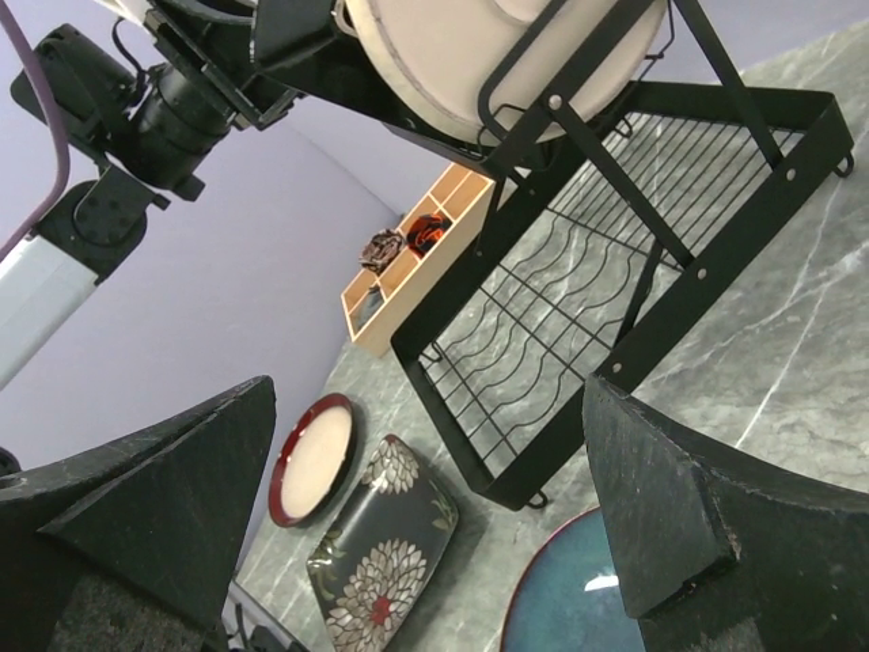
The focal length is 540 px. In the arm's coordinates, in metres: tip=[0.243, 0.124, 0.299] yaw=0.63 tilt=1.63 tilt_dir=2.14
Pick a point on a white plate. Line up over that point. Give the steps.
White plate: at (436, 50)
Spot straight below the gripper: (816, 619)
Gap right in the picture: about 0.012 m (as if seen from straight overhead; perspective puts the point's pixel left of the landing spot)
Gap up in the picture: about 0.217 m
Picture right, in the arm's axes = (cos(yaw), sin(yaw)) = (cos(0.63), sin(0.63)) = (0.808, 0.589)
Picture up, in the arm's axes = (-sin(yaw), cos(yaw)) = (-0.589, 0.808)
Move = gap right * picture right + gap up * picture up = 0.012 * (0.808, 0.589) + 0.217 * (-0.589, 0.808) = (-0.118, 0.182) m
New position = tip + move = (0.243, 0.124) + (-0.118, 0.182) = (0.125, 0.306) m
Distance to move = sqrt((-0.118)^2 + 0.182^2) = 0.217 m
Already lined up (within 0.02 m)? 0.217 >= 0.02, so no
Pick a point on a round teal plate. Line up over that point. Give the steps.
Round teal plate: at (565, 607)
Spot straight below the gripper: (816, 619)
Gap right in the picture: about -0.151 m
Gap up in the picture: about 0.034 m
Picture right, in the arm's axes = (cos(yaw), sin(yaw)) = (cos(0.63), sin(0.63)) = (0.808, 0.589)
Picture up, in the arm's axes = (-sin(yaw), cos(yaw)) = (-0.589, 0.808)
Move = gap right * picture right + gap up * picture up = -0.151 * (0.808, 0.589) + 0.034 * (-0.589, 0.808) = (-0.142, -0.061) m
New position = tip + move = (0.243, 0.124) + (-0.142, -0.061) = (0.101, 0.063) m
Distance to move = sqrt((-0.142)^2 + (-0.061)^2) = 0.155 m
Already lined up (within 0.02 m)? 0.155 >= 0.02, so no
